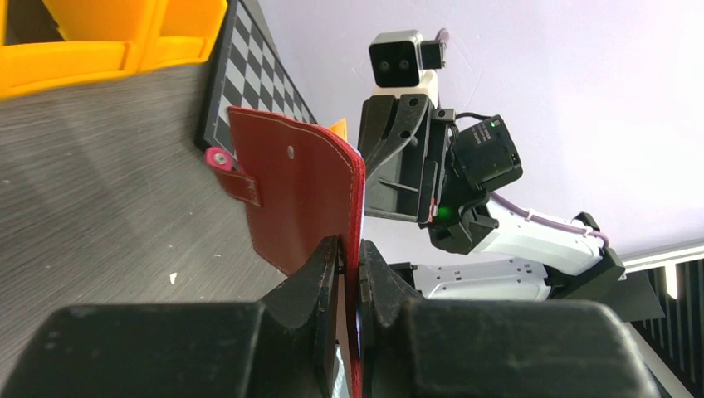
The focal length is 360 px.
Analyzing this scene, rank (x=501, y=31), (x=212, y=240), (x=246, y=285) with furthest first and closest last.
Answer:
(x=501, y=31) → (x=246, y=285) → (x=212, y=240)

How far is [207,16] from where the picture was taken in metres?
0.355

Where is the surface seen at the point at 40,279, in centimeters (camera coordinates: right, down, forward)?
(-17.9, 4.6, 20.4)

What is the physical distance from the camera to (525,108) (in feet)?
2.401

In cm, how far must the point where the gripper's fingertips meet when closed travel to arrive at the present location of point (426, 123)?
16.8

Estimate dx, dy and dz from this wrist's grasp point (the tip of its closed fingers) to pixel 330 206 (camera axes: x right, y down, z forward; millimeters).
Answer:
(-5, -16, -7)

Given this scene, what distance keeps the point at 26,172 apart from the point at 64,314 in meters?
0.247

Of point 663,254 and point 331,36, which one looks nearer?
point 331,36

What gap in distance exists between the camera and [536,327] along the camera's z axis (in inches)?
1.27

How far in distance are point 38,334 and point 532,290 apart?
569mm

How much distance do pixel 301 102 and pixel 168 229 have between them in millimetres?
457

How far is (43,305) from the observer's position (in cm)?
20.2

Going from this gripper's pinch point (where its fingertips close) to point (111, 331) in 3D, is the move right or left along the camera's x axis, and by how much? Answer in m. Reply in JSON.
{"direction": "left", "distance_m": 0.019}

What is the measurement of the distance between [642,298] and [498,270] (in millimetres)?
674

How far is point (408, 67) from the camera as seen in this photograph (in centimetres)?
30.5

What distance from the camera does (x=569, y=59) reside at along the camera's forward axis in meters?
0.690

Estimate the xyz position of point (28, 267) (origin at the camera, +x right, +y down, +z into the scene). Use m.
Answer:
(-0.182, 0.038, 0.200)

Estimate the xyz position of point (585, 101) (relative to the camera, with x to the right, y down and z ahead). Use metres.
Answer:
(0.471, -0.199, 0.715)

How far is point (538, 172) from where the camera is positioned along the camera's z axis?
778mm

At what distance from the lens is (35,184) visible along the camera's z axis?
0.706ft

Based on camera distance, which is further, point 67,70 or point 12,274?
point 67,70

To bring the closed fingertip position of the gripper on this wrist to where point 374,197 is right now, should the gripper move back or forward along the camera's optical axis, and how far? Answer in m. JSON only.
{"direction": "forward", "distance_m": 0.097}

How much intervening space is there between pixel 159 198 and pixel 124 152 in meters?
0.046

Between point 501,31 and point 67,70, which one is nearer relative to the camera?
point 67,70

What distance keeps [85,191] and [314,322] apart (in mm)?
253

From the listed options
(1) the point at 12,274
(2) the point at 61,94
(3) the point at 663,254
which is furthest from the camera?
(3) the point at 663,254

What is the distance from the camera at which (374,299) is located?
0.264 feet
